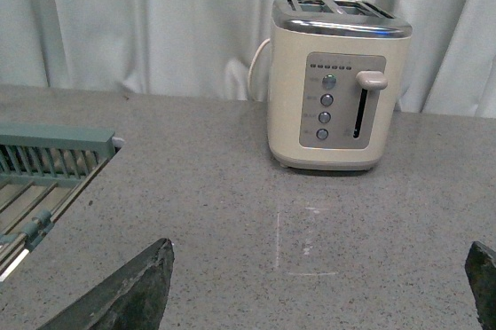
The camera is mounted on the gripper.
Query: How far does the toaster at (337, 84) sit to either side of the jaws?
Result: 4.9cm right
Query: how far do the fingers have to go forward to get to the toaster at (337, 84)
Result: approx. 30.9cm
